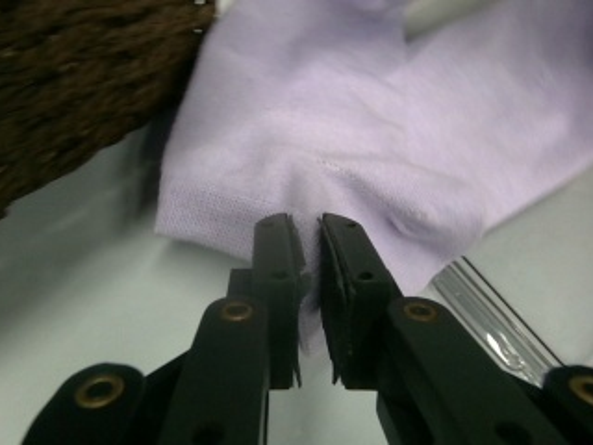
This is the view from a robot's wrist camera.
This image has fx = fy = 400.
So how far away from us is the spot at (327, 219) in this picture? About 96 mm from the camera.
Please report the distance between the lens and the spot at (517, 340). It's 148 mm away.
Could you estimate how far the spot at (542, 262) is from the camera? Around 164 mm.
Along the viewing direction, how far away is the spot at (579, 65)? Close to 201 mm.
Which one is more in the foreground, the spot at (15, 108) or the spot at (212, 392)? It looks like the spot at (212, 392) is nearer.
